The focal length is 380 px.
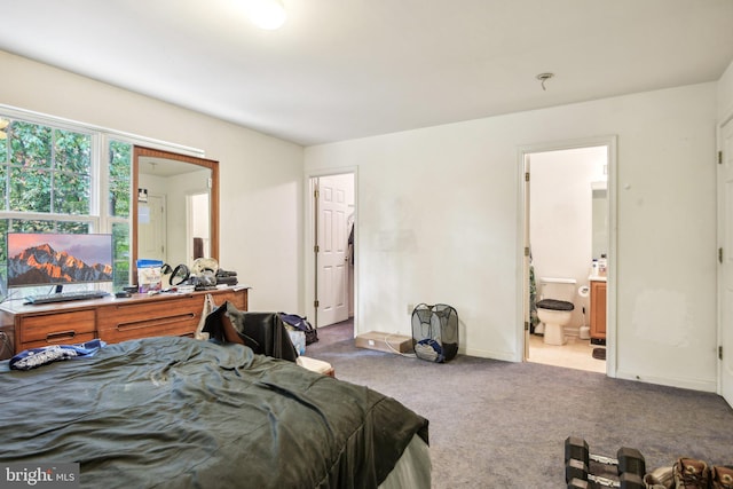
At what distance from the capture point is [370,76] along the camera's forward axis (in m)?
2.96

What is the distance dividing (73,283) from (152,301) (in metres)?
0.53

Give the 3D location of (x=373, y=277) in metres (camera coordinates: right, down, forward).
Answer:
(0.09, 0.41, 4.64)

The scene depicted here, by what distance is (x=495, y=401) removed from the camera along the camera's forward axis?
2.84m

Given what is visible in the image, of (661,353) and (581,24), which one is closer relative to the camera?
(581,24)

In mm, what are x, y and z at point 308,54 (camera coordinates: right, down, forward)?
(-397, -1305, 2607)

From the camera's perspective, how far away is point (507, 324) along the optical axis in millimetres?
3809

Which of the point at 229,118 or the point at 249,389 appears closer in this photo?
the point at 249,389

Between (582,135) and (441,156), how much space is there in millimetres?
1349

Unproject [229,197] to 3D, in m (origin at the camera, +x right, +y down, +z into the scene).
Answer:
(-1.48, -0.51, 4.11)

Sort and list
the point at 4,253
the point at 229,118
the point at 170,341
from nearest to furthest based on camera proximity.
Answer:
the point at 170,341 < the point at 4,253 < the point at 229,118

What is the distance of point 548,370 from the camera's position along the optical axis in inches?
139

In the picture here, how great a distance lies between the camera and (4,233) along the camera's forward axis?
2.60 metres

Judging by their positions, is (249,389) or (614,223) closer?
(249,389)

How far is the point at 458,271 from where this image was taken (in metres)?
4.08

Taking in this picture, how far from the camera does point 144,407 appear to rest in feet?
3.93

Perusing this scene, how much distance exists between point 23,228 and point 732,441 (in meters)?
4.82

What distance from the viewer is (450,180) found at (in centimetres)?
412

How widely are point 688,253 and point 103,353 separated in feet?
13.4

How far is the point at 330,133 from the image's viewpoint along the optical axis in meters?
4.50

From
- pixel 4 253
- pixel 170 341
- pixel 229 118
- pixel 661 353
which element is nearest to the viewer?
pixel 170 341

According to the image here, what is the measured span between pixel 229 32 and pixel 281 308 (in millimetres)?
3208

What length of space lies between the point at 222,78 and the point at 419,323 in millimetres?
2918
